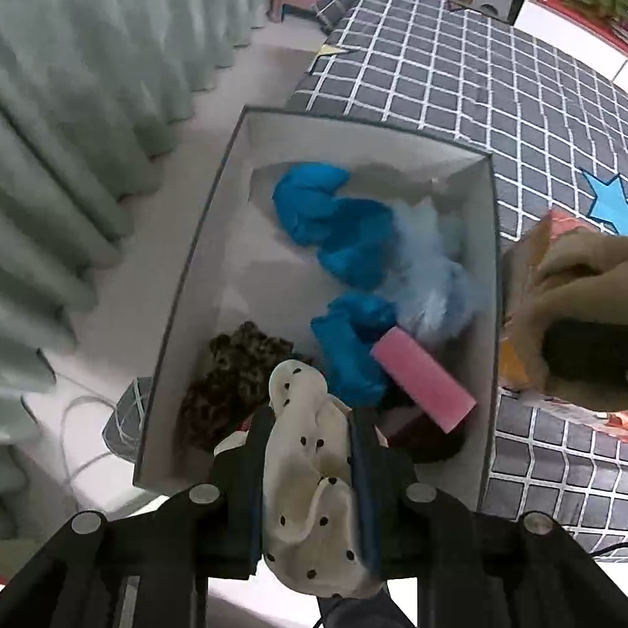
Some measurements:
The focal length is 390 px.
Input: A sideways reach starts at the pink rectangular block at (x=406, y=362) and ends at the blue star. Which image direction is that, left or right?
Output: right
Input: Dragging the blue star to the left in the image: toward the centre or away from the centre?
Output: toward the centre
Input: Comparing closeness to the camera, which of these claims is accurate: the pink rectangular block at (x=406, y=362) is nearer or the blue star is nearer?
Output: the pink rectangular block is nearer
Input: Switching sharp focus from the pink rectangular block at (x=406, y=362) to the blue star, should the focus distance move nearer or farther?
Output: farther
